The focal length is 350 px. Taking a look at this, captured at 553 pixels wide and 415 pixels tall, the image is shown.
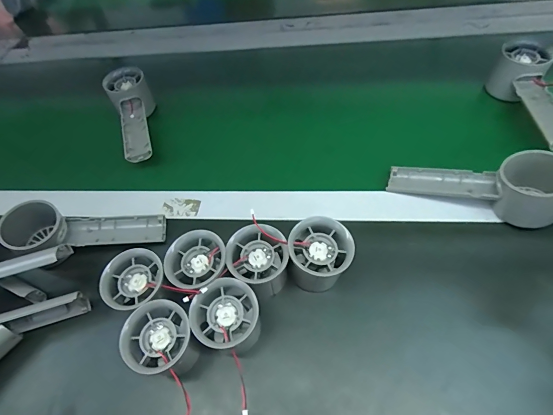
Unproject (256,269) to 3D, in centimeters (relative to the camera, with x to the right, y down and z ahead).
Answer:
(-1.8, 5.4, 30.2)

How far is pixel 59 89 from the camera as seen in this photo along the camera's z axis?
68.0 cm

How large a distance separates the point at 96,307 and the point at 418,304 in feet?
1.021

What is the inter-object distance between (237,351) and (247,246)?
92 mm

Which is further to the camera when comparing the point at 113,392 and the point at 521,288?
the point at 521,288

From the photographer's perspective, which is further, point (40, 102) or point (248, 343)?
point (40, 102)

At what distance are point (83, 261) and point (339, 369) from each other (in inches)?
11.11

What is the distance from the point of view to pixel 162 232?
0.368 meters

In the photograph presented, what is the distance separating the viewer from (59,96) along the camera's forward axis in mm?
698

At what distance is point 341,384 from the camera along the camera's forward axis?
300mm

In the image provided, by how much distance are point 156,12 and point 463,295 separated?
3.154ft

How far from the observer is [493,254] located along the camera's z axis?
0.339 meters

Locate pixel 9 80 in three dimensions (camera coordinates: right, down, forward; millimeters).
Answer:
(-494, -234, 613)

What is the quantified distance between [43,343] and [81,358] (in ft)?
0.158

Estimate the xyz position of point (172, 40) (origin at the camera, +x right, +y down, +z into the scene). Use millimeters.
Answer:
(-195, -311, 635)

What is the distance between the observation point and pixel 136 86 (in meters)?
0.461

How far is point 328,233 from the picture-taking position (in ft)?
1.026

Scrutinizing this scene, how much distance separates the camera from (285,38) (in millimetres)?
618

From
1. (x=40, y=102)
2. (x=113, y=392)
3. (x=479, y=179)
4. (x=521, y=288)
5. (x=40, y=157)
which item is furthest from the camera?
(x=40, y=157)

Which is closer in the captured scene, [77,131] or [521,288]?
[521,288]

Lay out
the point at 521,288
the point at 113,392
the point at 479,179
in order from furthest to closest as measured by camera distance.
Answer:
1. the point at 479,179
2. the point at 521,288
3. the point at 113,392

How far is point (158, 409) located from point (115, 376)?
4.9 cm

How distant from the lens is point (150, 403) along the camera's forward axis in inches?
11.16
